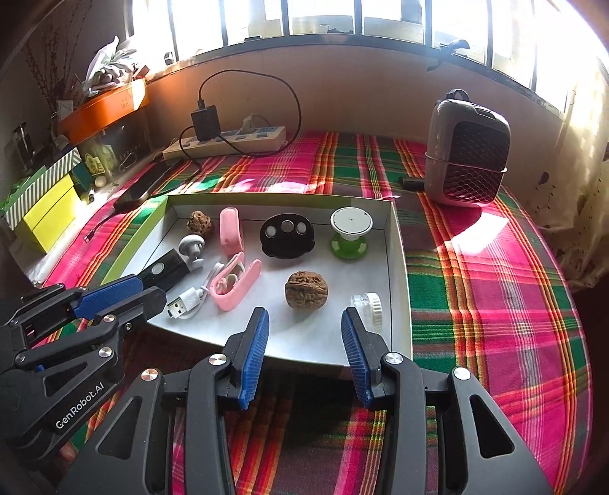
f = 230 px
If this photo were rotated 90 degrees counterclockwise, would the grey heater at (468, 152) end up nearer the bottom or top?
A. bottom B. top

B. top

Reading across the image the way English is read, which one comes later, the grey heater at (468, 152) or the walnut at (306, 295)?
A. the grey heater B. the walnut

A. the grey heater

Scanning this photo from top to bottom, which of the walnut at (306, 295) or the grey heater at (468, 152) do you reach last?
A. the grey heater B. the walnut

B. the walnut

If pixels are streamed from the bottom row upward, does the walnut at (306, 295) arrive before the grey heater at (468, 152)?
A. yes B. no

A. yes

